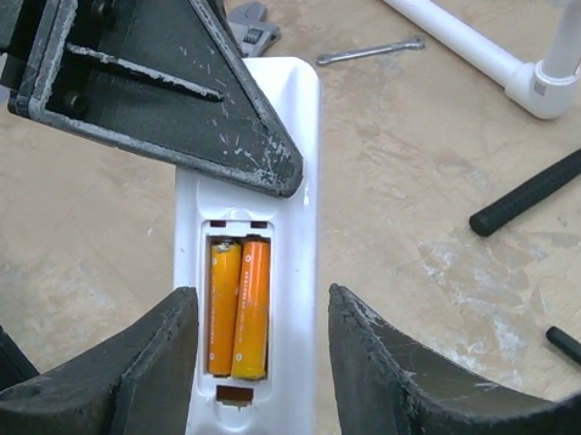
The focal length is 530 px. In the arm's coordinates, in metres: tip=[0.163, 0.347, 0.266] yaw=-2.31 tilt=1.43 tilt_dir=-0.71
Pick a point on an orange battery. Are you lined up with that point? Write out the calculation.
Orange battery: pixel (252, 309)
Where the gripper would land if lowered vertically: (276, 329)
Gap right in the picture ≈ -0.006 m
Gap up in the picture ≈ 0.005 m
Picture right, in the arm's axes = (cos(yaw), sin(yaw)) = (cos(-2.31), sin(-2.31)) = (-0.674, -0.739)
Picture up, in the arm's axes = (-sin(yaw), cos(yaw)) = (0.739, -0.674)
Move = gap right × picture right + gap up × picture up = -0.006 × (-0.674, -0.739) + 0.005 × (0.739, -0.674) = (0.008, 0.001) m
New position = tip + move = (0.163, 0.347) + (0.008, 0.001) = (0.171, 0.348) m
Distance to move = √(0.008² + 0.001²) = 0.008 m
Lined up (within 0.02 m)? 0.008 < 0.02, so yes
